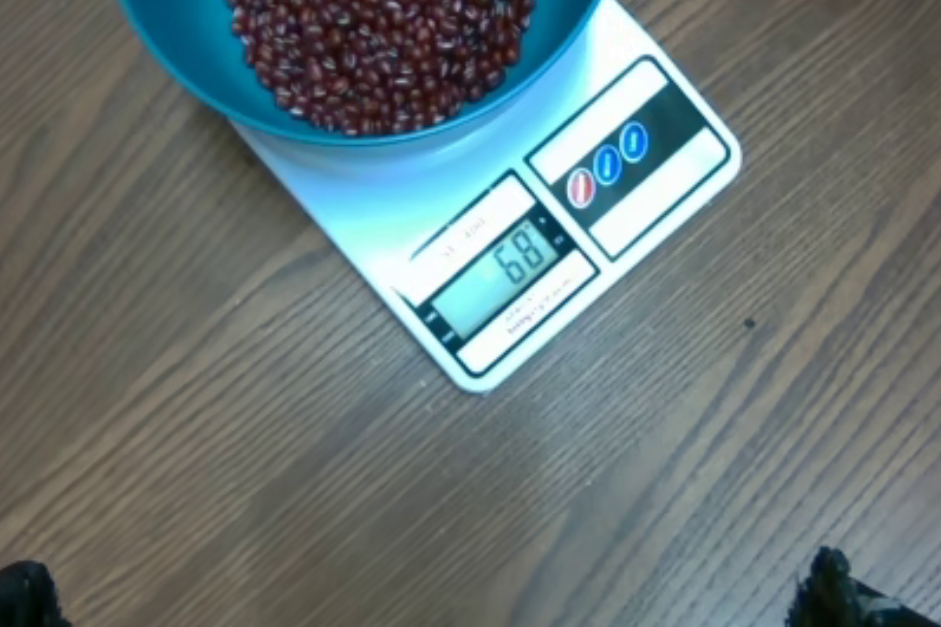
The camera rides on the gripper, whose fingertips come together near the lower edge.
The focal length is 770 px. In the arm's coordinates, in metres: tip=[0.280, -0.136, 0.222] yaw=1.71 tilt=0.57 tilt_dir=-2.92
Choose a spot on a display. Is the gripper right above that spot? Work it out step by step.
Display: pixel (504, 263)
Going straight down, the gripper lands at: (463, 475)
Offset right in the image ≈ 0.017 m
Offset up in the image ≈ 0.086 m
Image right, in the arm's axes = (cos(yaw), sin(yaw)) = (cos(1.71), sin(1.71)) = (-0.139, 0.990)
Image up, in the arm's axes = (-sin(yaw), cos(yaw)) = (-0.990, -0.139)
Move = offset right × image right + offset up × image up = 0.017 × (-0.139, 0.990) + 0.086 × (-0.990, -0.139) = (-0.088, 0.005) m
Target = tip + move = (0.280, -0.136) + (-0.088, 0.005) = (0.192, -0.131) m
Distance to move = √((-0.088)² + 0.005²) = 0.088 m
Lined up (within 0.02 m)? 0.088 ≥ 0.02, so no
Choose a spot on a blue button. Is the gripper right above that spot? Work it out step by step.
Blue button: pixel (611, 157)
Going straight down, the gripper lands at: (463, 475)
Offset right in the image ≈ 0.060 m
Offset up in the image ≈ 0.130 m
Image right, in the arm's axes = (cos(yaw), sin(yaw)) = (cos(1.71), sin(1.71)) = (-0.139, 0.990)
Image up, in the arm's axes = (-sin(yaw), cos(yaw)) = (-0.990, -0.139)
Move = offset right × image right + offset up × image up = 0.060 × (-0.139, 0.990) + 0.130 × (-0.990, -0.139) = (-0.137, 0.041) m
Target = tip + move = (0.280, -0.136) + (-0.137, 0.041) = (0.143, -0.095) m
Distance to move = √((-0.137)² + 0.041²) = 0.143 m
Lined up (within 0.02 m)? 0.143 ≥ 0.02, so no
